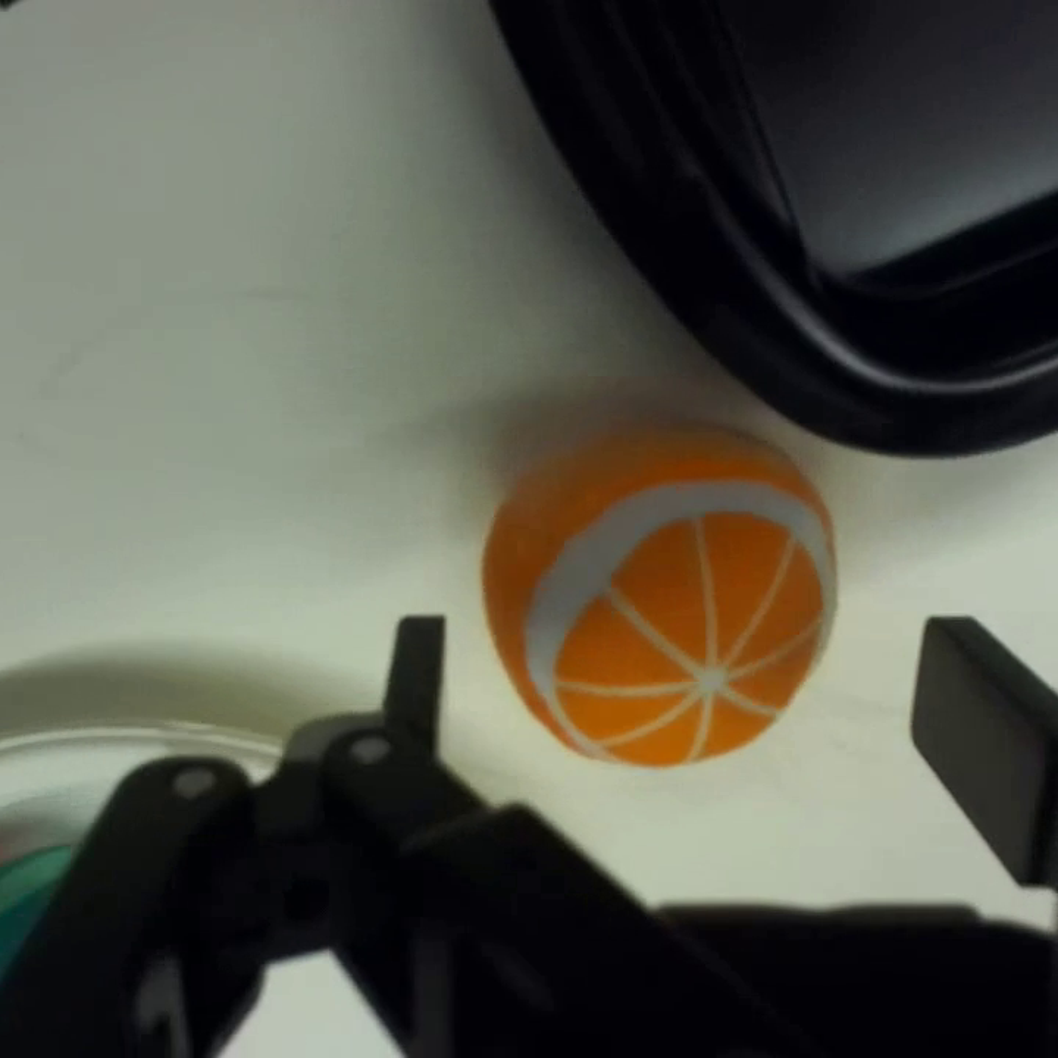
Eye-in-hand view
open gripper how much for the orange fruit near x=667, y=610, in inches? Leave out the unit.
2.2
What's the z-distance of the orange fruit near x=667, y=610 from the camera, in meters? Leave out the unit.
0.158
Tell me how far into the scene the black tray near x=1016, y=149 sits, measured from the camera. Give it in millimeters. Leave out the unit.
162
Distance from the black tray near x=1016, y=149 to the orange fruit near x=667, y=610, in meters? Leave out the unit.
0.087
